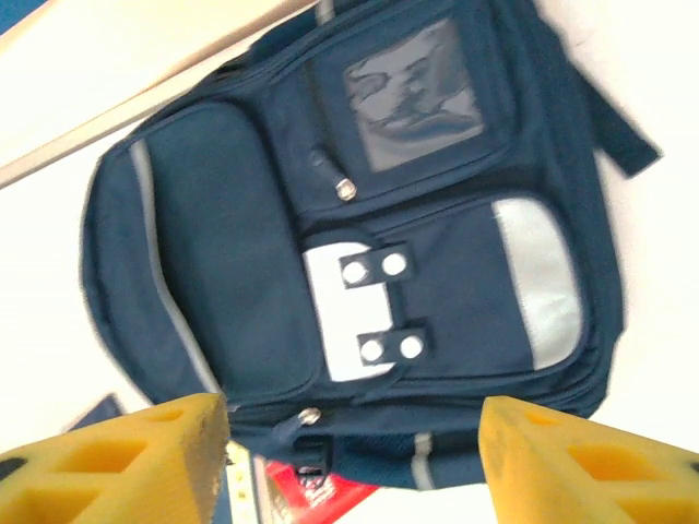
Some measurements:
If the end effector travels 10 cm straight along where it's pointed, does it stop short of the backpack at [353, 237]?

Yes.

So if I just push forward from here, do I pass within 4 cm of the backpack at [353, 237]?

No.

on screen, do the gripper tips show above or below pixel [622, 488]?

Above.

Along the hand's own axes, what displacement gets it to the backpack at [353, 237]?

0.1 cm to the right / 5.6 cm down / 22.8 cm forward.

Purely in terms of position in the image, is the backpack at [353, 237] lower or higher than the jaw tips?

Higher.

